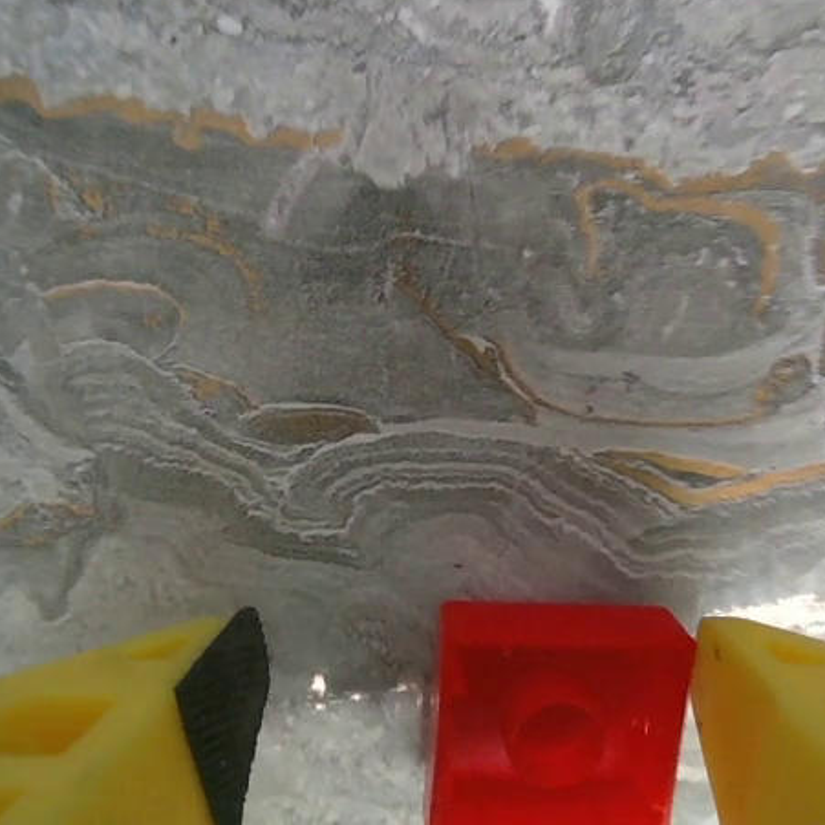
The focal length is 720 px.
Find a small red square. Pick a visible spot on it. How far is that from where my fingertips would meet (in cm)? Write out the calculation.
Where the fingertips would meet: at (472, 657), depth ≈ 9.3 cm
Small red square: at (560, 697), depth ≈ 8.8 cm
Forward = object depth − fingertip depth = 8.8 − 9.3 = -0.5 cm
Right of the fingertips ≈ 1.1 cm
Down from the fingertips ≈ 0.3 cm
Straight-line distance = √(forward² + right² + down²) = √((-0.5)² + 1.1² + 0.3²) = 1.2 cm
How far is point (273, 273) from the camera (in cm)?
9.0
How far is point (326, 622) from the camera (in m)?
0.099
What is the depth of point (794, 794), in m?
0.064
